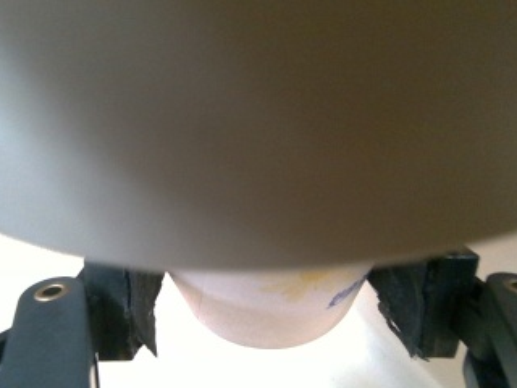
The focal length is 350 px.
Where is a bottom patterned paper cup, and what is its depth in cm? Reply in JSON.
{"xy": [269, 311], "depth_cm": 7.1}
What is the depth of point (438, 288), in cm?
6.8
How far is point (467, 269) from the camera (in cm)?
6.7
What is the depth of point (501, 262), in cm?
20.8
